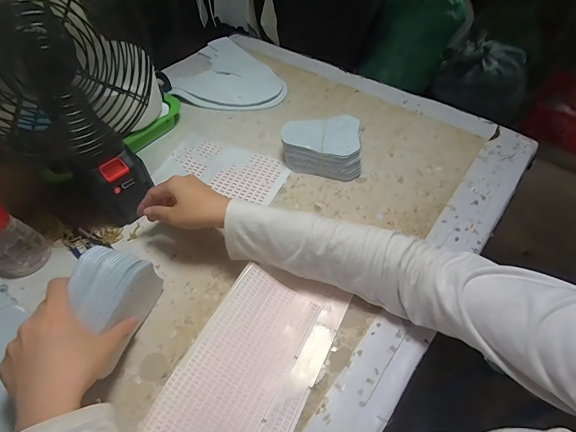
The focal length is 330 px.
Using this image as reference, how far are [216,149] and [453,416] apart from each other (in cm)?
53.0

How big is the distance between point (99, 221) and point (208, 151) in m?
0.205

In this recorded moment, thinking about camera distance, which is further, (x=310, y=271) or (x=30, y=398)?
(x=310, y=271)

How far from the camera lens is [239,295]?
0.386 metres

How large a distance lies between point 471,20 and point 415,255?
189.5cm

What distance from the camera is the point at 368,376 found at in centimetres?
35.5

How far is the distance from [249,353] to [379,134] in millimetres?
414

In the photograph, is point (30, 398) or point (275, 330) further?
point (275, 330)

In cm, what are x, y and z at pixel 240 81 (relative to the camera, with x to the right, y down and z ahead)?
(-10.0, -28.2, 69.4)

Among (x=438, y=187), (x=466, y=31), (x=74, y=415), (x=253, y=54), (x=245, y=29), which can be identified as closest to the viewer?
(x=74, y=415)

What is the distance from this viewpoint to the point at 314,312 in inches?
15.66

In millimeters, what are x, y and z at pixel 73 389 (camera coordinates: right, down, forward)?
(-172, 139, 265)

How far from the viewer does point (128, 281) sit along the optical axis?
341 mm

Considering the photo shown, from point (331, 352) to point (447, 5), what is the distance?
196.3 cm

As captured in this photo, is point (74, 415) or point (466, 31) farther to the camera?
point (466, 31)

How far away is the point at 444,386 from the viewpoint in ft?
1.448

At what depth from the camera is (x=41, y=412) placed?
0.246 metres

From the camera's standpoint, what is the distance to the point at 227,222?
371 mm

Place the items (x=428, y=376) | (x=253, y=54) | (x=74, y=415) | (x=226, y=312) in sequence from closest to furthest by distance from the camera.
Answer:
(x=74, y=415) → (x=226, y=312) → (x=428, y=376) → (x=253, y=54)

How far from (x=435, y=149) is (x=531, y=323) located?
37.1 centimetres

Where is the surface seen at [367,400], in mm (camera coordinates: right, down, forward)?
(83, 190, 341)

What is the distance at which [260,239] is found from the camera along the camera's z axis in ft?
1.222

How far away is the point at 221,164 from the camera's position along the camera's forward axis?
558 millimetres
